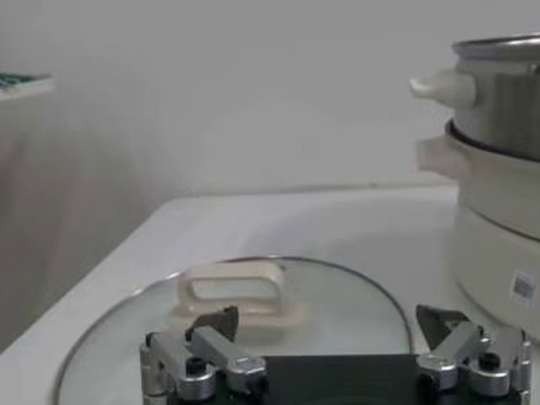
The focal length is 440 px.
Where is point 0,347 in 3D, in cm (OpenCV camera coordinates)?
(-56.0, 30.4, 96.0)

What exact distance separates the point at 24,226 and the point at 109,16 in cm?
41.3

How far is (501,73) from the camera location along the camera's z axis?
287 millimetres

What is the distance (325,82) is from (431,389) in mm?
573

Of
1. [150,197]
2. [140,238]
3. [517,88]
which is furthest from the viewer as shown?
[150,197]

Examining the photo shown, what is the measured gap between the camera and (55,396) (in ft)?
1.113

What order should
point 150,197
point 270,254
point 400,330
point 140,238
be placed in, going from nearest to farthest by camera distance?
point 400,330, point 270,254, point 140,238, point 150,197

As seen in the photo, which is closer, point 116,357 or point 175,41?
point 116,357

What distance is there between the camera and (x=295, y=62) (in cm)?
66.0

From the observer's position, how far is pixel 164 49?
68.5cm

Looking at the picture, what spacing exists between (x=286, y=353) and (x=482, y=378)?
230 mm

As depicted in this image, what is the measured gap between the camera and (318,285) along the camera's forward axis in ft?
1.453

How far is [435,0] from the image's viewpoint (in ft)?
1.958

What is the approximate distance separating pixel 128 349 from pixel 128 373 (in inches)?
1.22

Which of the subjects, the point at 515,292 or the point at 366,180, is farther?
the point at 366,180

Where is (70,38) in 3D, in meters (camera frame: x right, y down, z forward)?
(-0.303, -0.251, 0.704)

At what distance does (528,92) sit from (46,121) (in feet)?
2.382

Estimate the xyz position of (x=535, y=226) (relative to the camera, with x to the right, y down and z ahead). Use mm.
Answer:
(184, 17, 290)

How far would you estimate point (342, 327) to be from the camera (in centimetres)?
37.8

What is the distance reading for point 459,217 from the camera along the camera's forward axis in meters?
0.380

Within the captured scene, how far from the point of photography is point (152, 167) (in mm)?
758

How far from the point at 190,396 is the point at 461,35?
0.623 meters

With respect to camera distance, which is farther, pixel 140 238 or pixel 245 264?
pixel 140 238
